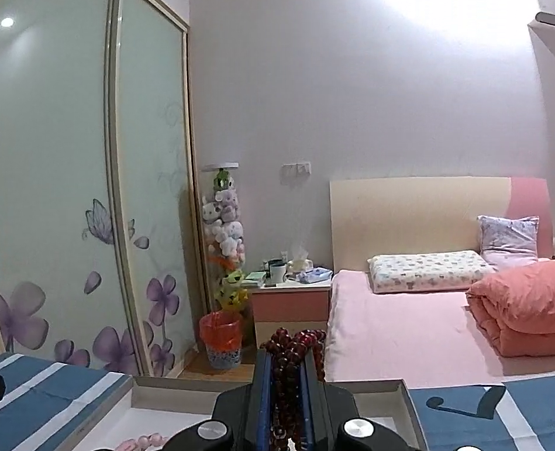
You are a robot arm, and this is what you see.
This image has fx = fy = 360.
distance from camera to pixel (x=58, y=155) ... 1.2 m
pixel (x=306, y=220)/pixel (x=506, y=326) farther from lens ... pixel (x=306, y=220)
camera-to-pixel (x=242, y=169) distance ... 2.3 m
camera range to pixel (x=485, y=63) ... 1.9 m
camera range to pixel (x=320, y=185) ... 2.2 m
